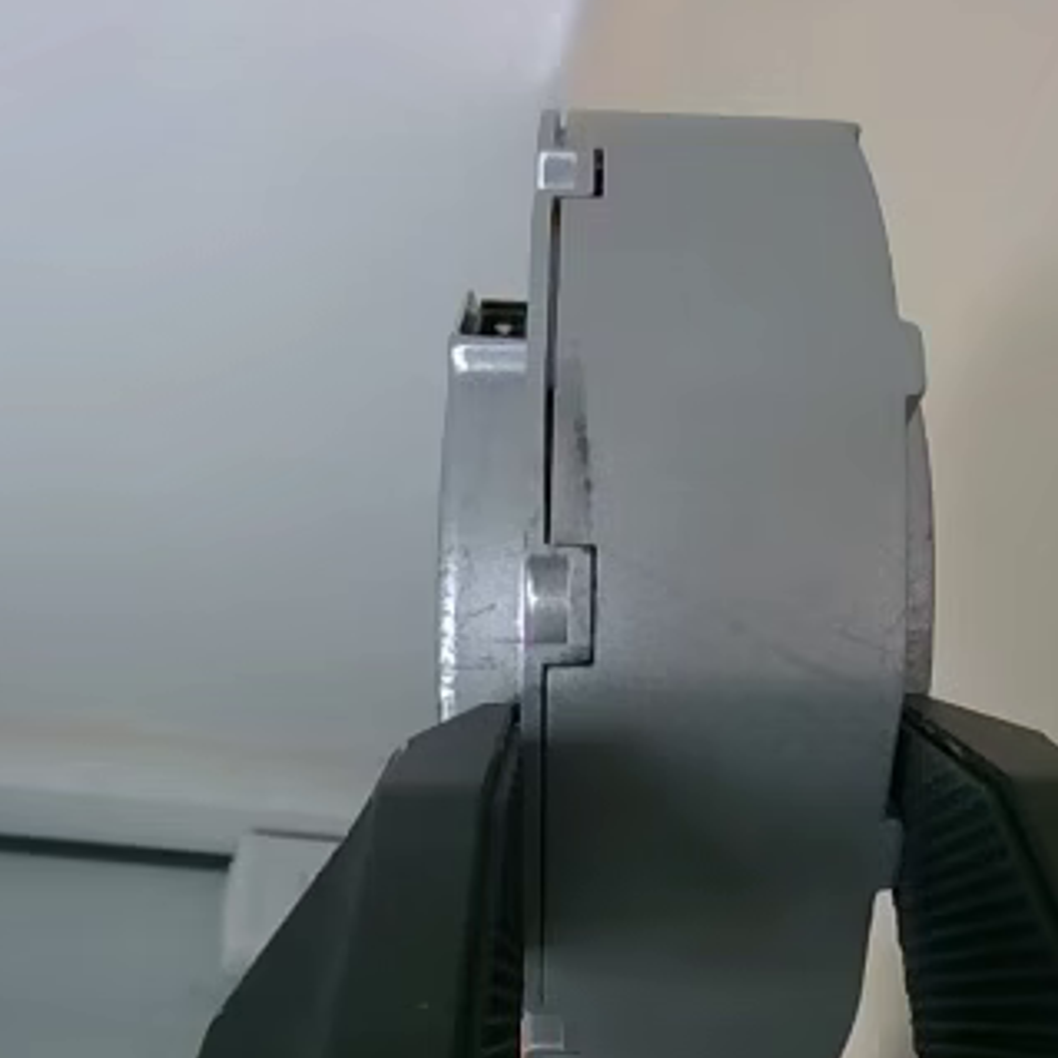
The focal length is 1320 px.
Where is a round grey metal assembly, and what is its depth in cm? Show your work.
Pixel: (681, 432)
Opposite edges: (443, 597), (930, 607)
Size in pixels = sqrt((930 - 443)^2 + (607 - 597)^2) = 487 px
Actual size: about 3.6 cm
Distance = focal length * actual size / size in pixels = 1320 * 3.6 / 487 = 9.8 cm
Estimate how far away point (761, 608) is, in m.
0.090
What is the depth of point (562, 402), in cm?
9.6
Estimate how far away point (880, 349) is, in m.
0.098
